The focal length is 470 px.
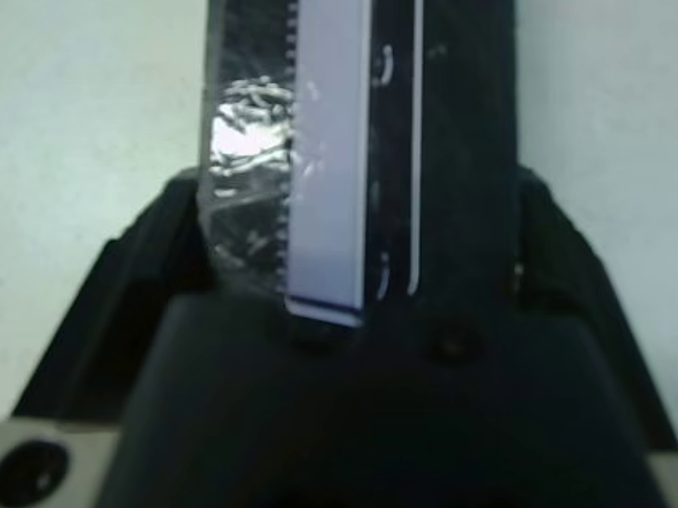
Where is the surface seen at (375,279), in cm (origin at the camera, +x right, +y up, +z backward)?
(0.6, -0.4, -7.9)

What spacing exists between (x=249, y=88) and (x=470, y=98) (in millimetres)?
39

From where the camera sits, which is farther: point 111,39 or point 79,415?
point 111,39

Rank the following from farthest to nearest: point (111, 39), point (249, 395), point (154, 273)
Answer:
point (111, 39) > point (154, 273) > point (249, 395)

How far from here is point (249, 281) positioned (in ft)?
0.269

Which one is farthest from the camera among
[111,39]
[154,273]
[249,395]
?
[111,39]

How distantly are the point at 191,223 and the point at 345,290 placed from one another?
31mm

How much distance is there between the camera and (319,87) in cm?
8.2

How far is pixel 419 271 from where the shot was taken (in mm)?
79

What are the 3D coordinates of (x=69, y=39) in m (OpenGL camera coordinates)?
(-0.088, 0.070, -0.151)

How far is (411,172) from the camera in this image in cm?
7.9

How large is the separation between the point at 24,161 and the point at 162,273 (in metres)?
0.105

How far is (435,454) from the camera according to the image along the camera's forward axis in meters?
0.047

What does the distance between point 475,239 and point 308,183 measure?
0.030 m

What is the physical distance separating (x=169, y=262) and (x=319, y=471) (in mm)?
47

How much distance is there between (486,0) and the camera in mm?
81

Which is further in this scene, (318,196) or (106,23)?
(106,23)

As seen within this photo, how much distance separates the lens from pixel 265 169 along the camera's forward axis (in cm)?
8.3

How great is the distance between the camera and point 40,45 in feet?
0.495

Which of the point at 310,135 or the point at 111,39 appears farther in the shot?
the point at 111,39

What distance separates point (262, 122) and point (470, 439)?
0.200 feet

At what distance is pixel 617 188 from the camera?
5.49 inches

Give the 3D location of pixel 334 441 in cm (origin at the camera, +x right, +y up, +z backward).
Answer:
(0.0, -1.8, -4.8)
